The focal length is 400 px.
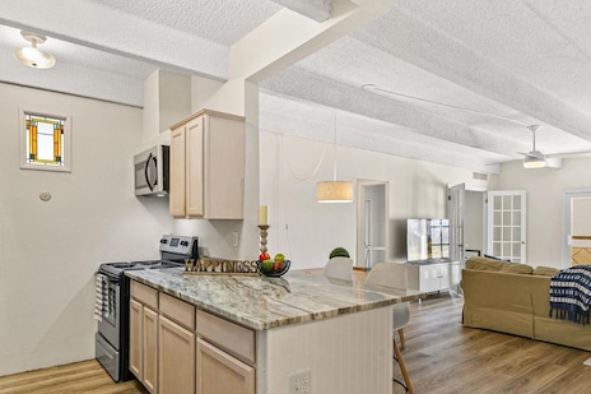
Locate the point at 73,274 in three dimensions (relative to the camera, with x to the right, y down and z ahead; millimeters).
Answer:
(-2008, 712, 3655)

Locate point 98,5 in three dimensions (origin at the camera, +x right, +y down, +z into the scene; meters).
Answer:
(-1.24, -1.20, 2.64)

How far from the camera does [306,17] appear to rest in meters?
2.28

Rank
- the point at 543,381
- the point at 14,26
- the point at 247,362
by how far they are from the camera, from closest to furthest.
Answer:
the point at 247,362 → the point at 14,26 → the point at 543,381

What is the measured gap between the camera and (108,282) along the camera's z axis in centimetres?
335

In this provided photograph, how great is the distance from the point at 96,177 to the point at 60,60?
1.04 meters

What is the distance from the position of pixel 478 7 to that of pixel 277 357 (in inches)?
93.7

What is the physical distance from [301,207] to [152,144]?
87.9 inches

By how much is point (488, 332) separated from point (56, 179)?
15.5 ft

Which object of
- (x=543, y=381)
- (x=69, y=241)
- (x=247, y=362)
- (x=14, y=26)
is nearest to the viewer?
(x=247, y=362)

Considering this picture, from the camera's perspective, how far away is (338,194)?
4.82m

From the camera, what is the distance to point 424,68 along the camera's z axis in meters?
2.96

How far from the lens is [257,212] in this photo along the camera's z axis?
3150 mm

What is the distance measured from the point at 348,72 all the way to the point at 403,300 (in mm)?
2412

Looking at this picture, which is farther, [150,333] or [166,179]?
[166,179]

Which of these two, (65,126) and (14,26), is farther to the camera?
(65,126)

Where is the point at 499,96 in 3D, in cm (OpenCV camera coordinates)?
(183, -89, 352)

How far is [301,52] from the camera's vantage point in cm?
255

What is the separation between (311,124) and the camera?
556 centimetres

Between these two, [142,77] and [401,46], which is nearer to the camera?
[401,46]

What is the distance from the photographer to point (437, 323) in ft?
15.9

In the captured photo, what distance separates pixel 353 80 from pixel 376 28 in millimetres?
1352

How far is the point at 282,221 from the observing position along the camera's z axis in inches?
207
